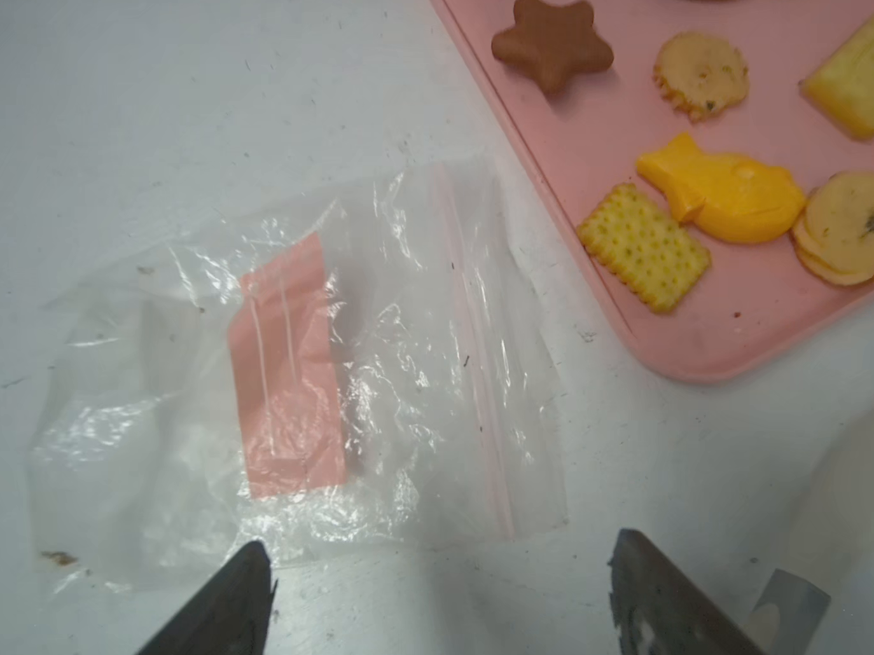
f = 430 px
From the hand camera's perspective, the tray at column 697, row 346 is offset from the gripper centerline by 0.001 m up.
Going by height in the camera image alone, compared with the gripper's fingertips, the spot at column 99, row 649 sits lower.
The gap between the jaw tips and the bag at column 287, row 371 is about 0.100 m.
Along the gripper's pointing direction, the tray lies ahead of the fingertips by 0.089 m.
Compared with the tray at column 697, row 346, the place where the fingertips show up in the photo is lower.
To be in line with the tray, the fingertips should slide 0.111 m right.
